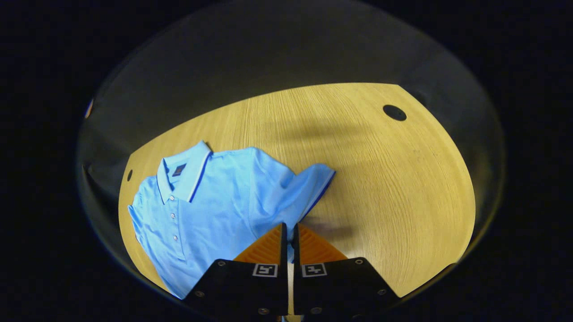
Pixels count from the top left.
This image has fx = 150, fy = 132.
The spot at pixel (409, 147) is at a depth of 17.2 cm.
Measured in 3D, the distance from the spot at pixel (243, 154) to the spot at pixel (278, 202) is 9.6 cm.
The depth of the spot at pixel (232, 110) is 29.6 cm.
